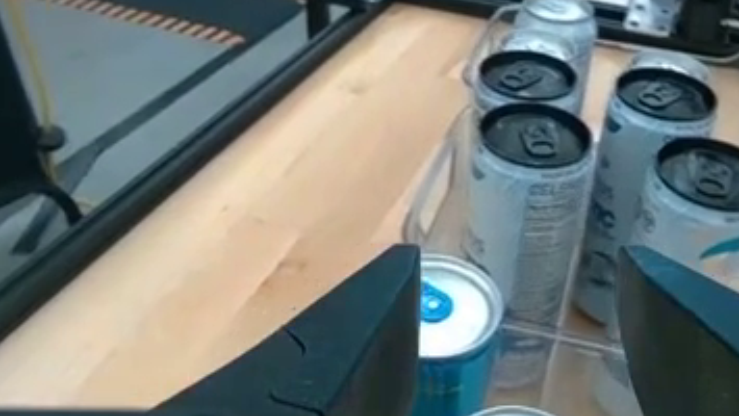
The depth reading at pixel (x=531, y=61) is 36.5cm.
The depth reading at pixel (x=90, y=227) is 49.1cm.
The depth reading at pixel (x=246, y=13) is 295.5cm.
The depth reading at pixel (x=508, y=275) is 31.9cm.
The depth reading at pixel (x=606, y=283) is 38.8cm.
